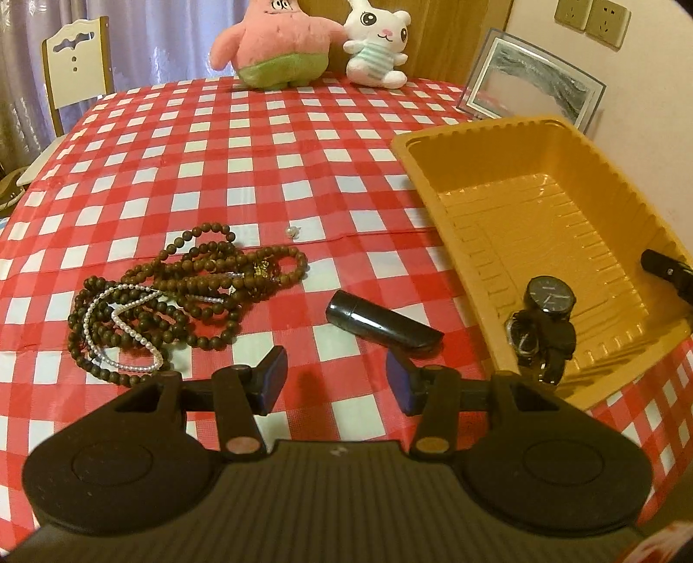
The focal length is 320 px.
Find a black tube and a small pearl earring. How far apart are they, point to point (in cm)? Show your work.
Black tube: at (381, 323), depth ~ 19.6 cm
Small pearl earring: at (292, 231), depth ~ 25.9 cm
Gap across the image ~ 9.1 cm
Depth gap = 25.9 - 19.6 = 6.3 cm
Straight-line distance = sqrt(gap across the image**2 + depth gap**2) = sqrt(9.1**2 + 6.3**2) = 11.1 cm
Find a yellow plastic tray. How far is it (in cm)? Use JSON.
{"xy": [515, 143], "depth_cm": 28.8}
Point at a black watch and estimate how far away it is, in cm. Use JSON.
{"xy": [550, 298], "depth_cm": 19.5}
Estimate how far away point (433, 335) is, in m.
0.193
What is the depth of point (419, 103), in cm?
48.0
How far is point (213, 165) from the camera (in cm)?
31.4
